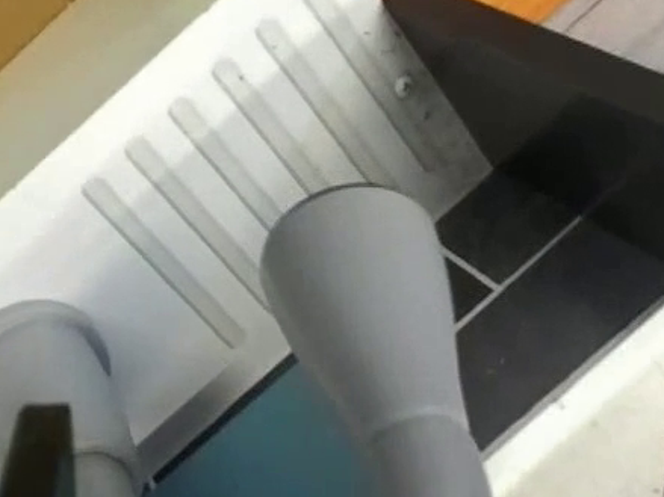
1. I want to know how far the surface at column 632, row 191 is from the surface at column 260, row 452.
0.125 m.
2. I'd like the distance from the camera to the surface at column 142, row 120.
0.345 m.
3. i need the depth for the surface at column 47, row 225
0.344 m.
